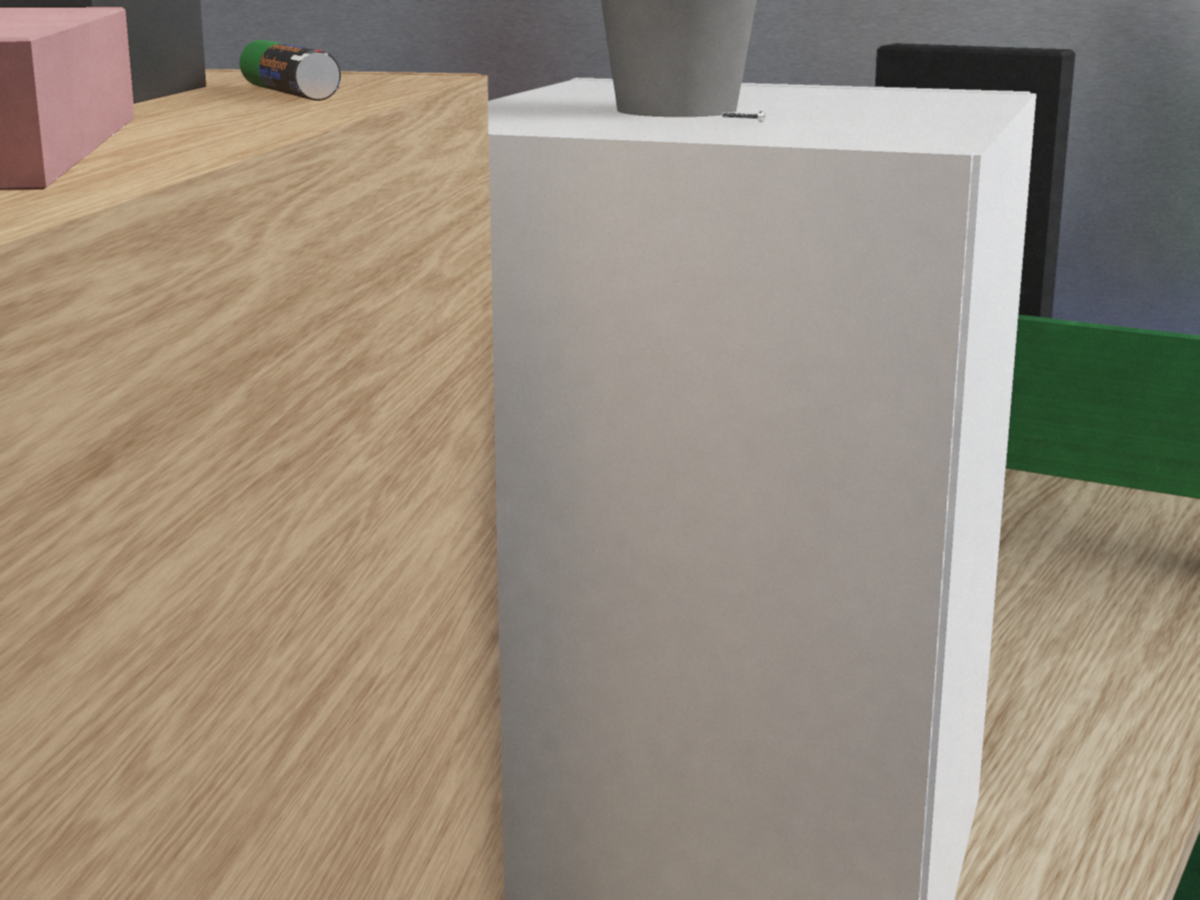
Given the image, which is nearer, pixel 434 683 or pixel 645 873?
pixel 434 683

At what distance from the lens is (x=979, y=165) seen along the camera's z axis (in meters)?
0.70

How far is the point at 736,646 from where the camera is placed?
0.80m

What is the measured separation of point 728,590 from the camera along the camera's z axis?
2.596 feet

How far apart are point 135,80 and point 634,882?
492mm

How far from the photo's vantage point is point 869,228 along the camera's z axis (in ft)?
2.35

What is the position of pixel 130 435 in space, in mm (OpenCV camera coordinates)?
(-113, -3, 388)

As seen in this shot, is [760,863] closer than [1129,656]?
Yes

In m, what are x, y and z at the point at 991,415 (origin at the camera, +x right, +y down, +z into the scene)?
(0.214, -0.019, 0.884)

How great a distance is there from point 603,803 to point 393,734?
0.26 m

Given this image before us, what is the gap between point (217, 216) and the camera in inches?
16.93

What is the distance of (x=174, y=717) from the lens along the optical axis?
0.42 meters

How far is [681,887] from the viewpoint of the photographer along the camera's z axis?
0.85 meters

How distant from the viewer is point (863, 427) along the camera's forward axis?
29.31 inches

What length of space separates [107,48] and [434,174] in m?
0.16

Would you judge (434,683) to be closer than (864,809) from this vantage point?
Yes

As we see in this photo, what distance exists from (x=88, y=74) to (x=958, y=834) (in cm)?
70.5

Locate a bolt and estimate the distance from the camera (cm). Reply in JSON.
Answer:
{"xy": [745, 116], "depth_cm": 81.4}
